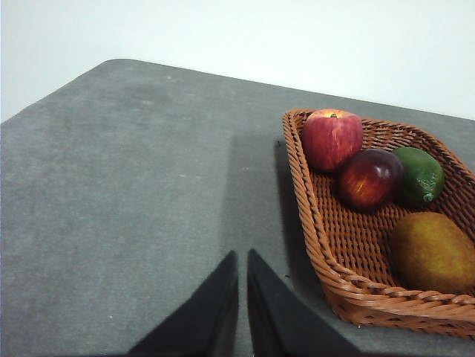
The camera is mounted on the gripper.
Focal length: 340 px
To hold on to the dark red fruit seen at (369, 177) for as long as possible while panning, which way should the camera go, right or left?

right

After the wrist spins the camera 180 degrees about its viewing axis, where does the dark red fruit seen at (369, 177) appear, right or left?

left

